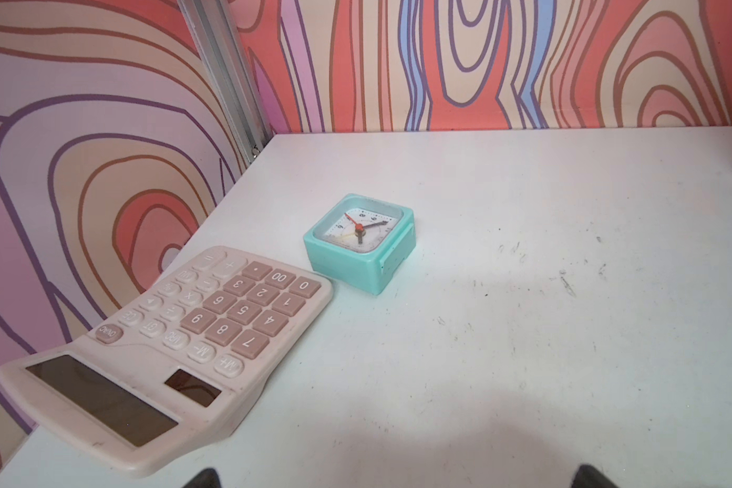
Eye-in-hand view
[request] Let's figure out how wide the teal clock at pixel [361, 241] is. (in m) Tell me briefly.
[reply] Around 0.069 metres across.
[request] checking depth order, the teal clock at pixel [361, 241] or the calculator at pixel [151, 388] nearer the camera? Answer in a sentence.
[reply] The calculator sits closer.
